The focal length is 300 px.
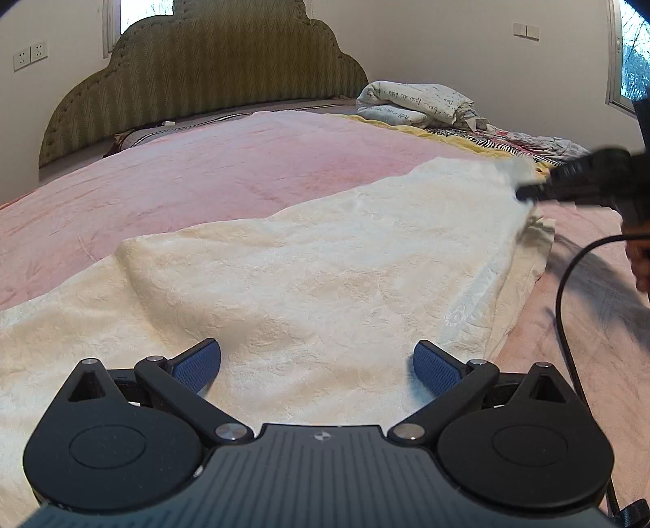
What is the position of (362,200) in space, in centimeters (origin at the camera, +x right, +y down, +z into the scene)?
(3.6, -6.6, 27.3)

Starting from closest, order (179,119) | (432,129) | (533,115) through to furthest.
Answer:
1. (432,129)
2. (179,119)
3. (533,115)

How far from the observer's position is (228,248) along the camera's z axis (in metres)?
0.186

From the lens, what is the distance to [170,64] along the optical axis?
3.265 ft

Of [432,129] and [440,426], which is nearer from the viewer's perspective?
[440,426]

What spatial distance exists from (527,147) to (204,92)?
138.8 cm

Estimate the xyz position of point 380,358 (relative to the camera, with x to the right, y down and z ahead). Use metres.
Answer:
(0.028, 0.042, 0.141)

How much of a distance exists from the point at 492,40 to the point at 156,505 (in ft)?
7.157

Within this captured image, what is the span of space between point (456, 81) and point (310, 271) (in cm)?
205.1

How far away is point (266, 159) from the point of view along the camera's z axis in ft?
1.314

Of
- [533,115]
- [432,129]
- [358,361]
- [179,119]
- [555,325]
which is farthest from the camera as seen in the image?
[533,115]

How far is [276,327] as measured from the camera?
14.6 cm

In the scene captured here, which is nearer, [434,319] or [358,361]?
[358,361]

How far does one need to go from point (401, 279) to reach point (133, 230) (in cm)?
23.3

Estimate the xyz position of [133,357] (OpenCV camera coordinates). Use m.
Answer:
(-0.089, 0.040, 0.121)

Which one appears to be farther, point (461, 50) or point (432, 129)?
point (461, 50)

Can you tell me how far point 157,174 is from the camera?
0.363 m

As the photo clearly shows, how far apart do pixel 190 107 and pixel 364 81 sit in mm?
1296

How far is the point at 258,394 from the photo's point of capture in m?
0.121

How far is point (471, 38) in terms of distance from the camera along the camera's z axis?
1318 millimetres

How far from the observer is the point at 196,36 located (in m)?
0.997

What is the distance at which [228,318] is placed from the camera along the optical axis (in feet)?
0.466

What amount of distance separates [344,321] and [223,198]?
0.668 feet
